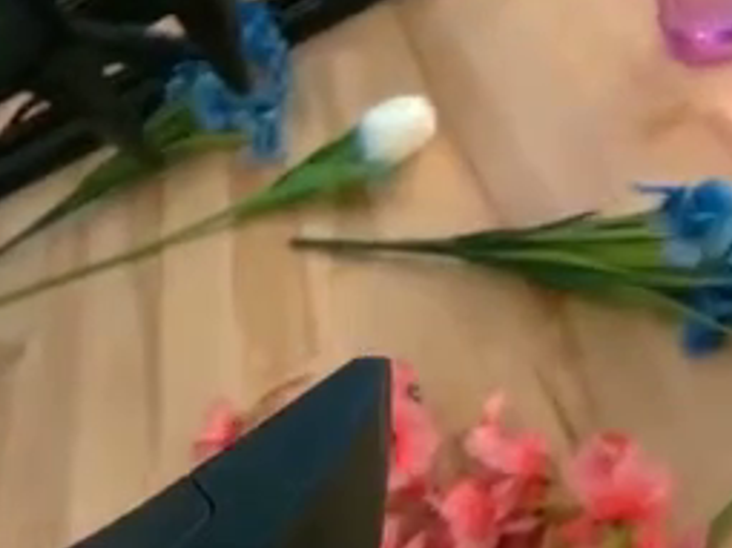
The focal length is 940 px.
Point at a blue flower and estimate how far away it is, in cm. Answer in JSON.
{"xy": [704, 210], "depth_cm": 34.0}
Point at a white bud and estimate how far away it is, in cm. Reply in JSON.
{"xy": [400, 121], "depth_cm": 50.4}
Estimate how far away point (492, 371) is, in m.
0.386
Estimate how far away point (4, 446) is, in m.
0.475
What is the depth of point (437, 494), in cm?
31.6
